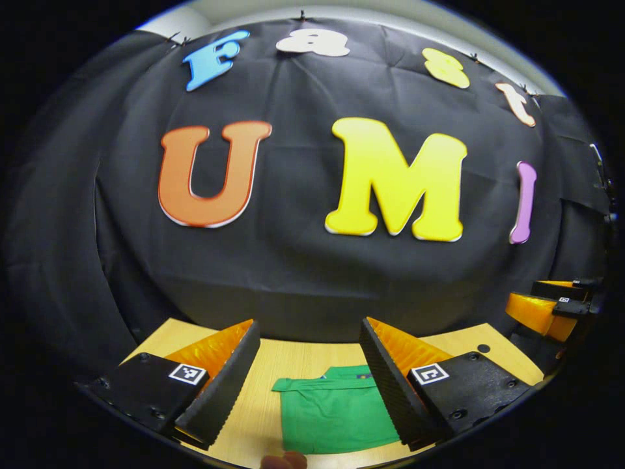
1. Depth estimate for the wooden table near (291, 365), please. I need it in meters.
The camera is 0.390 meters from the wooden table near (291, 365).
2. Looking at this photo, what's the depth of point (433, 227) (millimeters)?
Approximately 422 millimeters.
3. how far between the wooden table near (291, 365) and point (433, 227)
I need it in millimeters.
Around 491 millimeters, point to point.
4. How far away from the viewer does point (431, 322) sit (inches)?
18.7 inches from the camera.
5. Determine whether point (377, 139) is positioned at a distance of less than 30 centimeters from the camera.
Nope
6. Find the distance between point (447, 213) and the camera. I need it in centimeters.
I'd say 41.8 centimeters.
